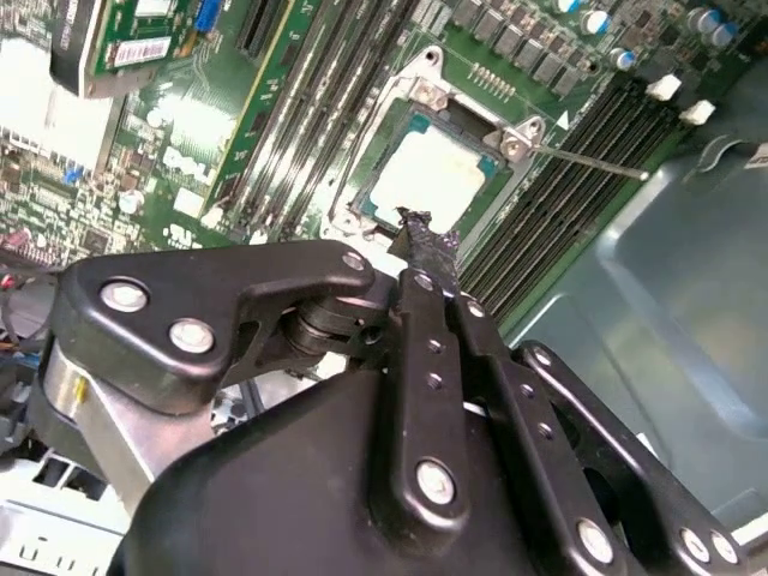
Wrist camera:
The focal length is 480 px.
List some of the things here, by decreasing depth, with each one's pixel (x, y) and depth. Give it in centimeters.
1. black RAM slot: [561, 210], 23.2 cm
2. blue-topped capacitor: [71, 175], 22.4 cm
3. green expansion card: [126, 125], 21.3 cm
4. green circuit board: [275, 126], 20.9 cm
5. white plastic connector: [701, 112], 19.2 cm
6. blue-topped capacitor: [623, 59], 19.1 cm
7. blue-topped capacitor: [723, 36], 19.0 cm
8. white plastic connector: [663, 90], 18.9 cm
9. blue-topped capacitor: [706, 21], 18.8 cm
10. blue-topped capacitor: [598, 21], 18.4 cm
11. green circuit board: [135, 31], 14.5 cm

